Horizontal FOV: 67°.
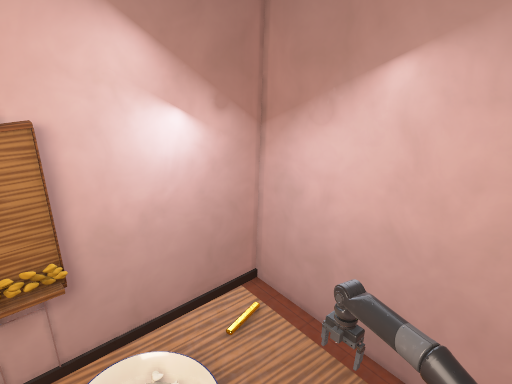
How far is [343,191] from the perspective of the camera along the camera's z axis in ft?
7.91

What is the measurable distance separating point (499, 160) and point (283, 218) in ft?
5.03

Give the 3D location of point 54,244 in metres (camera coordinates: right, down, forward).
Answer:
(-1.038, 0.270, 1.974)

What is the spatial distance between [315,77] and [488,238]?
1.30m

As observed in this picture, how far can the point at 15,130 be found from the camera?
168.9cm

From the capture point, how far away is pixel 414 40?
1.85 metres

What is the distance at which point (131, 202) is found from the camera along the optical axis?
7.668 ft

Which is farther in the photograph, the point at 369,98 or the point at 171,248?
the point at 171,248

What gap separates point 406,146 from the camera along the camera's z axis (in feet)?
6.62

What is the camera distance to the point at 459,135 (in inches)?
70.96

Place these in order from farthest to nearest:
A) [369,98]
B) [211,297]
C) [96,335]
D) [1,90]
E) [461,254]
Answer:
[211,297] → [96,335] → [369,98] → [461,254] → [1,90]

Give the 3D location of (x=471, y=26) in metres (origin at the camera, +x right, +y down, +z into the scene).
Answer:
(0.929, -0.713, 1.652)

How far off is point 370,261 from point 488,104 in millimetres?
1125

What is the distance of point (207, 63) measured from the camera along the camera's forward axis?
236.9 centimetres

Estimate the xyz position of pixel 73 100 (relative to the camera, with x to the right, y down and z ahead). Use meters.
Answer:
(-0.918, -0.460, 1.928)

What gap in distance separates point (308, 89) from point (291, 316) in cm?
168.9

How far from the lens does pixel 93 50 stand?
75.33 inches

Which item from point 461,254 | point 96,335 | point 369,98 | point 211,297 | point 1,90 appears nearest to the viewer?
point 1,90

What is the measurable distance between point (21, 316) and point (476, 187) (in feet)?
8.02

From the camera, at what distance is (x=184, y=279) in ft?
9.33

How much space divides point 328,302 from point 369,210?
0.85 m

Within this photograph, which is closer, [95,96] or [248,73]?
[95,96]
